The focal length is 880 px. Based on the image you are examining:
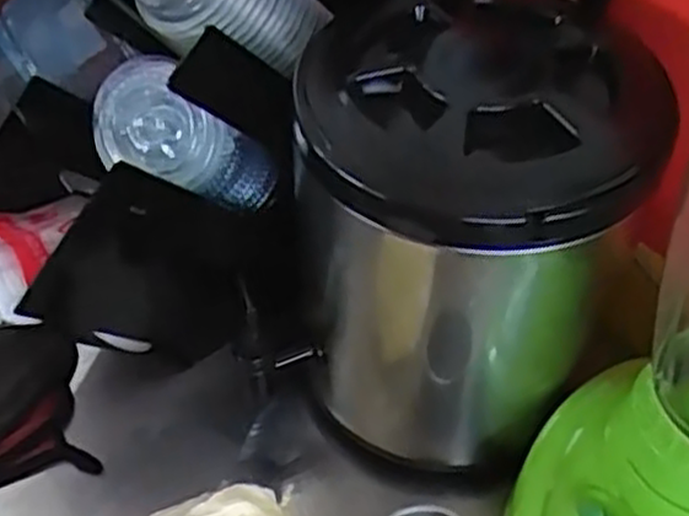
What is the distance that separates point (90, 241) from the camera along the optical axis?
1.899 ft

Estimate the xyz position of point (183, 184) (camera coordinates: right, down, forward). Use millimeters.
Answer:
(-108, -49, 593)

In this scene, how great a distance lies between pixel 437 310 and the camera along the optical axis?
0.610m

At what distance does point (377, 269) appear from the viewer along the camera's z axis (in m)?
0.592

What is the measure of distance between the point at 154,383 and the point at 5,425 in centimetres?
11.7

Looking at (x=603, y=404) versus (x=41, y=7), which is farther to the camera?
(x=41, y=7)

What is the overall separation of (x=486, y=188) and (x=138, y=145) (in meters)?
0.272

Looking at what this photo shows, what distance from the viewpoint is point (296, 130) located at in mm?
540

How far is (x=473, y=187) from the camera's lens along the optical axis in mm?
460

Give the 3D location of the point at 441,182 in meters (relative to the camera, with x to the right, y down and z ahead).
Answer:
(0.050, -0.039, 0.462)

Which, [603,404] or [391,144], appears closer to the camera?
[391,144]

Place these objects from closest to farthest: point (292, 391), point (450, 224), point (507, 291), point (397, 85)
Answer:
point (450, 224), point (397, 85), point (507, 291), point (292, 391)

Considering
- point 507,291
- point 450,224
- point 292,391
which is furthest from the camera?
point 292,391

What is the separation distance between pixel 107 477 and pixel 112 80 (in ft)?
0.950

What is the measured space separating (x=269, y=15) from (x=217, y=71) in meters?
0.057

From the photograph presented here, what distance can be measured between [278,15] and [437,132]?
15.6 cm

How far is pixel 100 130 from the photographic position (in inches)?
24.32

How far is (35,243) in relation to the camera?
600 millimetres

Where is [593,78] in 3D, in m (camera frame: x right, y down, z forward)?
(0.143, -0.103, 0.515)

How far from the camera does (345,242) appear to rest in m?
0.589

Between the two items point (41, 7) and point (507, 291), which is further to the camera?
point (41, 7)

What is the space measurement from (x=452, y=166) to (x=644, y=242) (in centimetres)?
16.3

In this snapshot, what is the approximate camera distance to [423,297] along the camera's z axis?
60.5cm
